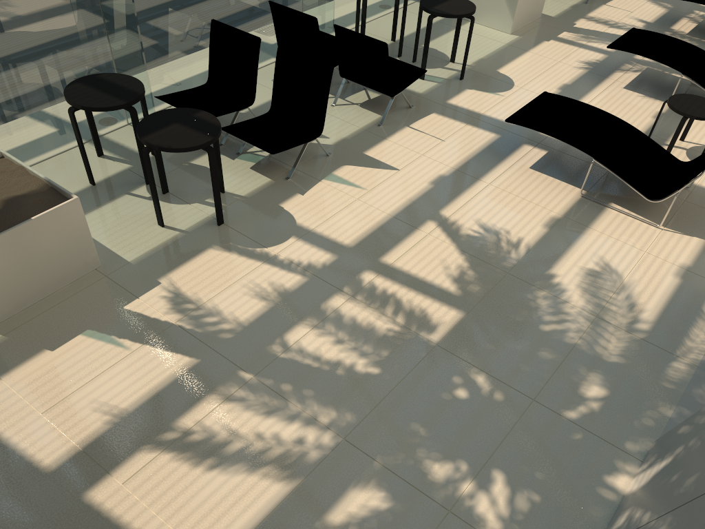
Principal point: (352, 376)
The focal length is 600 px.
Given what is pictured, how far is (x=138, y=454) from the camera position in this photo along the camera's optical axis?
378 centimetres

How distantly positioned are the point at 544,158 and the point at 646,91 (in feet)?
8.24

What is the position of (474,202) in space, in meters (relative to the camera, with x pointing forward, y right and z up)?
(5.85, 1.18, 1.69)

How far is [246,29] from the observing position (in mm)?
7071

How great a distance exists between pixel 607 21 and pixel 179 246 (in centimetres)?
819

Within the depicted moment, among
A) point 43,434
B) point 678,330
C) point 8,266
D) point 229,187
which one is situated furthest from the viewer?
point 229,187

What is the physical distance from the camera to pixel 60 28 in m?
5.40

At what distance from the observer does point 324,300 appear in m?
4.81

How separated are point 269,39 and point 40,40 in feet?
9.77

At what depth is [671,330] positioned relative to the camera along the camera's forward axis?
15.8 ft

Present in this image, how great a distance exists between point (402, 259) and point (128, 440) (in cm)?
272

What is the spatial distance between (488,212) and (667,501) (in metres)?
3.47

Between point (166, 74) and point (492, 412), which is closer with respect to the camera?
point (492, 412)

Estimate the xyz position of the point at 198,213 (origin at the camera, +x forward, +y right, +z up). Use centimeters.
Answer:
(548, -140, 148)

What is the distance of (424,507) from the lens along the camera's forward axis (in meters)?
3.66

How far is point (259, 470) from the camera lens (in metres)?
3.76

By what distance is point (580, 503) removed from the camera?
147 inches

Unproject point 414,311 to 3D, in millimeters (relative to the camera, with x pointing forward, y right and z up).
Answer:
(4787, 491, 515)

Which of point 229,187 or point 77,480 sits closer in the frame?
point 77,480

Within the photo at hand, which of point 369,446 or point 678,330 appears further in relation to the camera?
point 678,330

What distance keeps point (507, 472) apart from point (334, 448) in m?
1.12

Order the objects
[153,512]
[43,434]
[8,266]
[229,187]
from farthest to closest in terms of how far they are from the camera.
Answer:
[229,187]
[8,266]
[43,434]
[153,512]

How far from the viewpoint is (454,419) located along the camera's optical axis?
4.11 m
